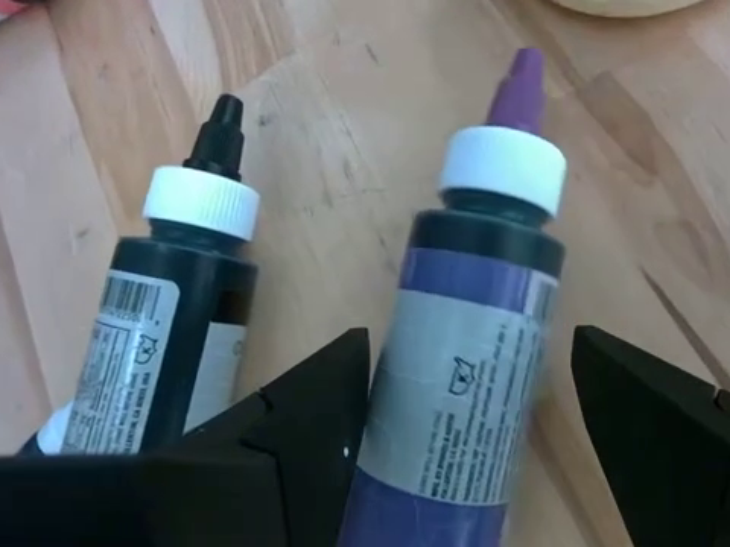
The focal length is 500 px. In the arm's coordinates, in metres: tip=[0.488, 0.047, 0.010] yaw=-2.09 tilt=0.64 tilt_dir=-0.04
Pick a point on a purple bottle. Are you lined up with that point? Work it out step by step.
Purple bottle: pixel (461, 357)
Spot straight below the gripper: (482, 355)
Gap right in the image ≈ 0.000 m
Gap up in the image ≈ -0.001 m
Image right, in the arm's axes = (cos(yaw), sin(yaw)) = (cos(-2.09), sin(-2.09)) = (-0.496, -0.868)
Image up, in the arm's axes = (-sin(yaw), cos(yaw)) = (0.868, -0.496)
Move = gap right × image right + gap up × image up = 0.000 × (-0.496, -0.868) + (-0.001) × (0.868, -0.496) = (-0.001, 0.000) m
Goal = tip + move = (0.488, 0.047) + (-0.001, 0.000) = (0.487, 0.047) m
Distance to move = √((-0.001)² + 0.000²) = 0.001 m
Lined up (within 0.02 m)? 0.001 < 0.02, so yes
